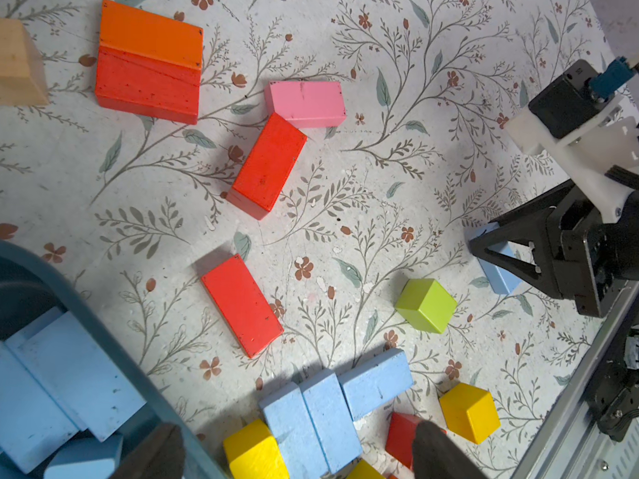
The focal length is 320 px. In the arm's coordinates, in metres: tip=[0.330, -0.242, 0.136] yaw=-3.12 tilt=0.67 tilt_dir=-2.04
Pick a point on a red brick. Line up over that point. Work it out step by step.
Red brick: pixel (241, 304)
Going straight down, the gripper lands at: (240, 359)
Error right in the picture ≈ -0.001 m
Error up in the picture ≈ 0.034 m
Picture right, in the arm's axes = (cos(yaw), sin(yaw)) = (cos(-3.12), sin(-3.12)) = (-1.000, -0.022)
Picture up, in the arm's axes = (-sin(yaw), cos(yaw)) = (0.022, -1.000)
Move = error right × picture right + error up × picture up = -0.001 × (-1.000, -0.022) + 0.034 × (0.022, -1.000) = (0.002, -0.034) m
Goal = tip + move = (0.330, -0.242) + (0.002, -0.034) = (0.332, -0.276) m
Distance to move = √(0.002² + (-0.034)²) = 0.034 m
Lined up already (within 0.02 m)? 0.034 ≥ 0.02, so no
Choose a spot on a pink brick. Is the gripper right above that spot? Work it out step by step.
Pink brick: pixel (305, 104)
Going straight down, the gripper lands at: (240, 359)
Error right in the picture ≈ 0.043 m
Error up in the picture ≈ 0.169 m
Picture right, in the arm's axes = (cos(yaw), sin(yaw)) = (cos(-3.12), sin(-3.12)) = (-1.000, -0.022)
Picture up, in the arm's axes = (-sin(yaw), cos(yaw)) = (0.022, -1.000)
Move = error right × picture right + error up × picture up = 0.043 × (-1.000, -0.022) + 0.169 × (0.022, -1.000) = (-0.039, -0.170) m
Goal = tip + move = (0.330, -0.242) + (-0.039, -0.170) = (0.291, -0.412) m
Distance to move = √((-0.039)² + (-0.170)²) = 0.174 m
Lined up (within 0.02 m)? 0.174 ≥ 0.02, so no
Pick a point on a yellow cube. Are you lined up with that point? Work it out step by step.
Yellow cube: pixel (256, 461)
Going straight down, the gripper lands at: (240, 359)
Error right in the picture ≈ 0.008 m
Error up in the picture ≈ -0.054 m
Picture right, in the arm's axes = (cos(yaw), sin(yaw)) = (cos(-3.12), sin(-3.12)) = (-1.000, -0.022)
Picture up, in the arm's axes = (-sin(yaw), cos(yaw)) = (0.022, -1.000)
Move = error right × picture right + error up × picture up = 0.008 × (-1.000, -0.022) + (-0.054) × (0.022, -1.000) = (-0.009, 0.054) m
Goal = tip + move = (0.330, -0.242) + (-0.009, 0.054) = (0.321, -0.188) m
Distance to move = √((-0.009)² + 0.054²) = 0.055 m
Lined up (within 0.02 m)? 0.055 ≥ 0.02, so no
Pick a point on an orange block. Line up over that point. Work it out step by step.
Orange block: pixel (151, 33)
Going straight down, the gripper lands at: (240, 359)
Error right in the picture ≈ -0.060 m
Error up in the picture ≈ 0.191 m
Picture right, in the arm's axes = (cos(yaw), sin(yaw)) = (cos(-3.12), sin(-3.12)) = (-1.000, -0.022)
Picture up, in the arm's axes = (-sin(yaw), cos(yaw)) = (0.022, -1.000)
Move = error right × picture right + error up × picture up = -0.060 × (-1.000, -0.022) + 0.191 × (0.022, -1.000) = (0.064, -0.190) m
Goal = tip + move = (0.330, -0.242) + (0.064, -0.190) = (0.394, -0.432) m
Distance to move = √(0.064² + (-0.190)²) = 0.200 m
Lined up already (within 0.02 m)? 0.200 ≥ 0.02, so no
